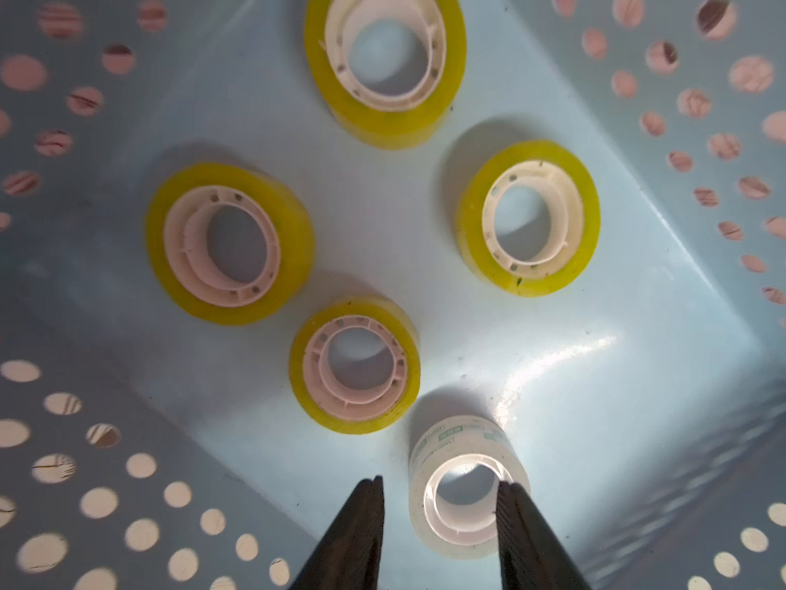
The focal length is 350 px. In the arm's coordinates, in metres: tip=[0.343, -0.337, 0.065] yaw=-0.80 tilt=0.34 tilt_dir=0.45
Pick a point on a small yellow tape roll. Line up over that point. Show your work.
Small yellow tape roll: pixel (353, 412)
Spot straight below the gripper: (429, 415)
Offset right in the picture ≈ -0.028 m
Offset up in the picture ≈ 0.009 m
Picture right, in the arm's axes = (cos(yaw), sin(yaw)) = (cos(-0.80), sin(-0.80)) = (0.697, -0.717)
Picture up, in the arm's axes = (-sin(yaw), cos(yaw)) = (0.717, 0.697)
Move = offset right × picture right + offset up × picture up = -0.028 × (0.697, -0.717) + 0.009 × (0.717, 0.697) = (-0.013, 0.026) m
Target = tip + move = (0.343, -0.337) + (-0.013, 0.026) = (0.330, -0.311) m
Distance to move = √((-0.013)² + 0.026²) = 0.029 m
Lined up before the move (within 0.02 m)? 0.029 ≥ 0.02, so no
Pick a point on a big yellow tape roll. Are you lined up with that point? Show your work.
Big yellow tape roll: pixel (398, 121)
Spot straight below the gripper: (429, 415)
Offset right in the picture ≈ -0.010 m
Offset up in the picture ≈ 0.102 m
Picture right, in the arm's axes = (cos(yaw), sin(yaw)) = (cos(-0.80), sin(-0.80)) = (0.697, -0.717)
Picture up, in the arm's axes = (-sin(yaw), cos(yaw)) = (0.717, 0.697)
Move = offset right × picture right + offset up × picture up = -0.010 × (0.697, -0.717) + 0.102 × (0.717, 0.697) = (0.066, 0.078) m
Target = tip + move = (0.343, -0.337) + (0.066, 0.078) = (0.409, -0.259) m
Distance to move = √(0.066² + 0.078²) = 0.102 m
Lined up (within 0.02 m)? 0.102 ≥ 0.02, so no
